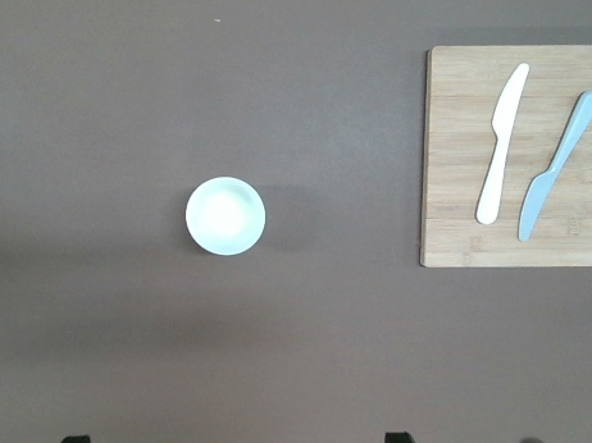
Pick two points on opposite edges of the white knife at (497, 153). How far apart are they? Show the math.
True span ≈ 17.0 cm
Endpoints: (482, 223), (516, 67)
Span in the image = √((516 − 482)² + (223 − 67)²) = 160 px
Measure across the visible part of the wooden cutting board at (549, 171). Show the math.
True span ≈ 23.7 cm
Endpoints: (549, 46), (549, 265)
Span in the image = 265 − 46 = 219 px
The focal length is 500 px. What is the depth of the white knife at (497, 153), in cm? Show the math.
Depth = focal length × true span ÷ span in the image = 500 × 17.0 ÷ 160 = 53.1 cm
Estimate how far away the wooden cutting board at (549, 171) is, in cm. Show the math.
Depth = focal length × true span ÷ span in the image = 500 × 23.7 ÷ 219 = 54.1 cm
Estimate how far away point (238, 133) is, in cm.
54.9
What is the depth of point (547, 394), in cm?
59.3
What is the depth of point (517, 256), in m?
0.56
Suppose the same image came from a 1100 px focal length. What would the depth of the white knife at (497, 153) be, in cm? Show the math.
Depth = focal length × true span ÷ span in the image = 1100 × 17.0 ÷ 160 = 116.9 cm
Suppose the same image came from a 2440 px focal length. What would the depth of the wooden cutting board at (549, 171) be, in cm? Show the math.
Depth = focal length × true span ÷ span in the image = 2440 × 23.7 ÷ 219 = 264.1 cm
